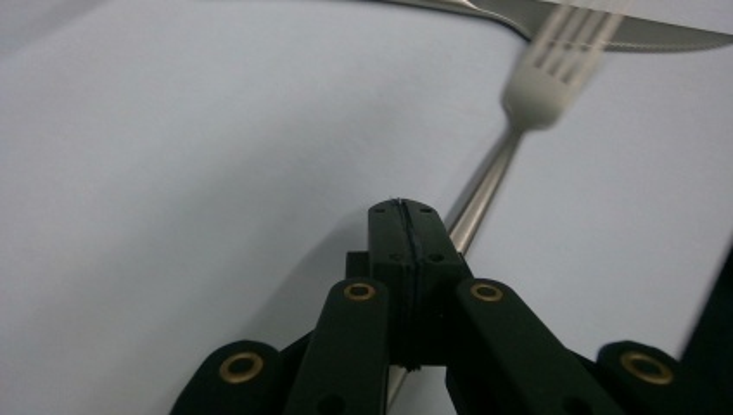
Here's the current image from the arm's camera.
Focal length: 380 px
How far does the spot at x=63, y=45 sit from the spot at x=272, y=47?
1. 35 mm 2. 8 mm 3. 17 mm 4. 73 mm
4
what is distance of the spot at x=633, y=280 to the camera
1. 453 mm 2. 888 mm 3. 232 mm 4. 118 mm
4
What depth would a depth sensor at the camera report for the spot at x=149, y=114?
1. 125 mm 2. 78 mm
1
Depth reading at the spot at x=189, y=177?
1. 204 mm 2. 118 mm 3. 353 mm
2
